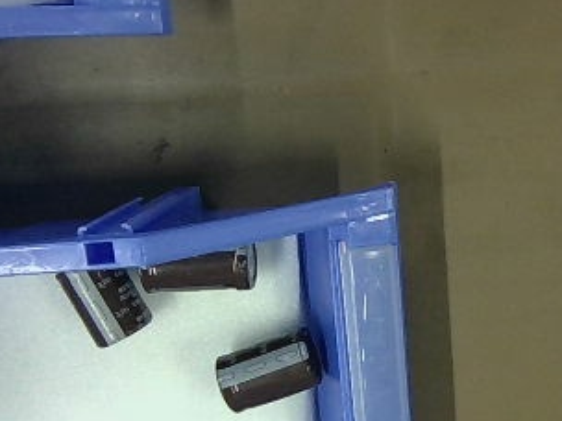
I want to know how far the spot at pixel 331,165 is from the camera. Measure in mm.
Roughly 448 millimetres.

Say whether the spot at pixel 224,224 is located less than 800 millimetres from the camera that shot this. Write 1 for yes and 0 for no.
1

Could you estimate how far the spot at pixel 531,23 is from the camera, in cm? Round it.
Roughly 42 centimetres.

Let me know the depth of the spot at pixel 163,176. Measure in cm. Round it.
Roughly 46 centimetres.

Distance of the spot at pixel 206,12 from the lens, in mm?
Roughly 444 millimetres.

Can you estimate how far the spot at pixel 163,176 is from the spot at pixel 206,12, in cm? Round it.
Roughly 9 centimetres.

